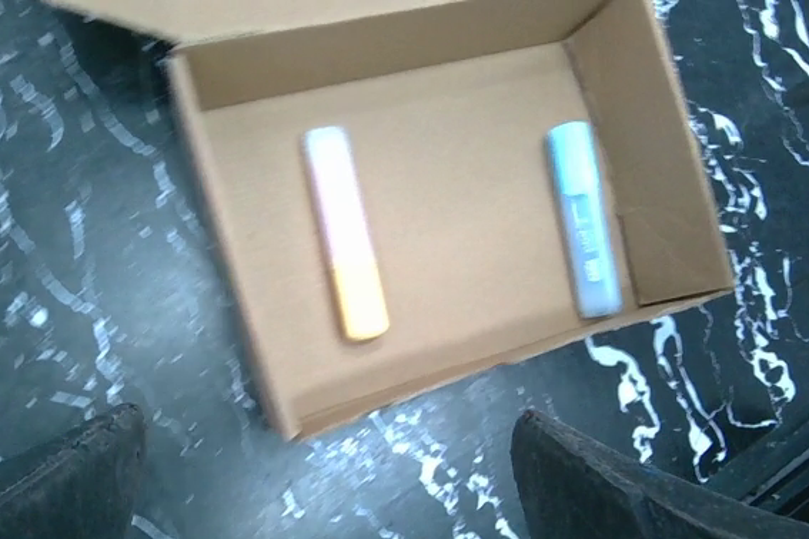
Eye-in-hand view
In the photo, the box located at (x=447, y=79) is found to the right of the gripper.
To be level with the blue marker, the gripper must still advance 24.7 cm.
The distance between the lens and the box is 37.0 cm.
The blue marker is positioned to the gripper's right.
